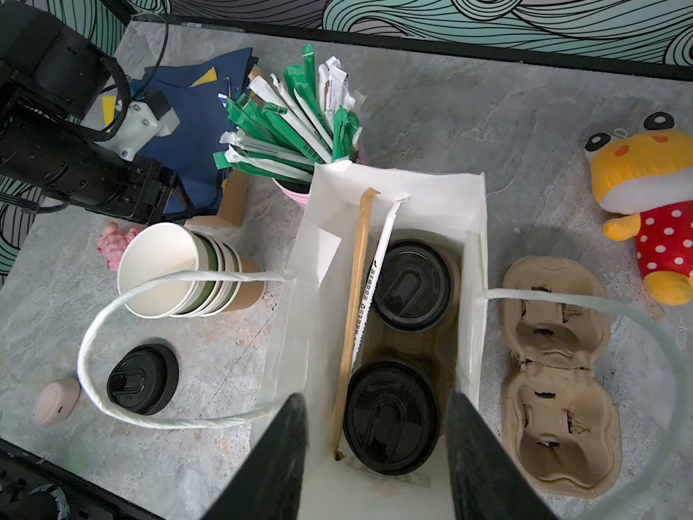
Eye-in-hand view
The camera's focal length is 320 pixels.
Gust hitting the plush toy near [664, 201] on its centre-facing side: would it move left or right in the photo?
Right.
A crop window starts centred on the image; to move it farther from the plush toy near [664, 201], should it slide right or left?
Left.
